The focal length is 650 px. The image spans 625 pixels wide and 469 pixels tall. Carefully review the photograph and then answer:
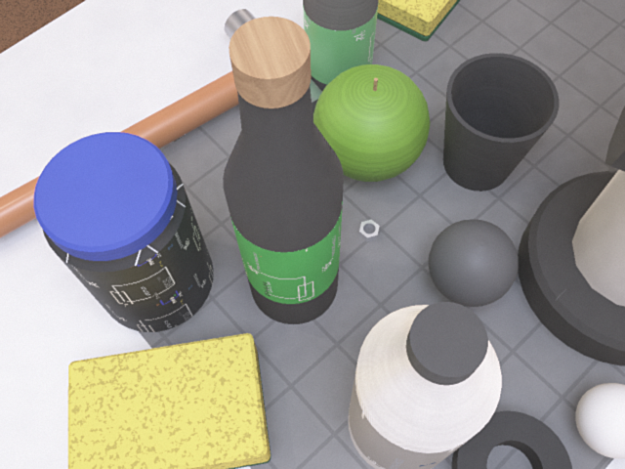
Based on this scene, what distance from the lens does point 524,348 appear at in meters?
0.424

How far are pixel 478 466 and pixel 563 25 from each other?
1.216 ft

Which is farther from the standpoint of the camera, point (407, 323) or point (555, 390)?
point (555, 390)

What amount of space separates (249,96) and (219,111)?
25.7cm

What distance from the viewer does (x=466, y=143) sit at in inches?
16.58

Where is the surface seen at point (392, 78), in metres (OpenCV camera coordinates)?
(0.053, -0.103, 0.431)

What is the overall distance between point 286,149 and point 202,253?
15.0 cm

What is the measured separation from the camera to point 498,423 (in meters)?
0.385

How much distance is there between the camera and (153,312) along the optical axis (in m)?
0.395

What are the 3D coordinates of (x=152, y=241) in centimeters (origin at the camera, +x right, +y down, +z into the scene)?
(-8.3, 0.4, 33.8)

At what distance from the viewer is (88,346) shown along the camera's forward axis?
42.9cm

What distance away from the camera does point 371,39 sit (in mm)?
475

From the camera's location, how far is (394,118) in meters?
0.421

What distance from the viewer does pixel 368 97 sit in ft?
1.385

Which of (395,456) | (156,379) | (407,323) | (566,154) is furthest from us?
(566,154)

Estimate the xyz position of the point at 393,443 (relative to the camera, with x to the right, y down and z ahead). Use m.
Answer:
(0.037, 0.096, 0.300)

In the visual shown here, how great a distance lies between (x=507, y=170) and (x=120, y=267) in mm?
265

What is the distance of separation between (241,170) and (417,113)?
0.176 meters

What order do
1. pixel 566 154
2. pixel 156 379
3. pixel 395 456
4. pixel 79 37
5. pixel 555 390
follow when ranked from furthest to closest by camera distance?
pixel 79 37 > pixel 566 154 > pixel 555 390 > pixel 156 379 > pixel 395 456

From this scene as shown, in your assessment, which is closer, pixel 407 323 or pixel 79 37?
pixel 407 323

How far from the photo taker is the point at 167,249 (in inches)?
13.62

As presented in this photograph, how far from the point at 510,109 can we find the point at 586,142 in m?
0.077
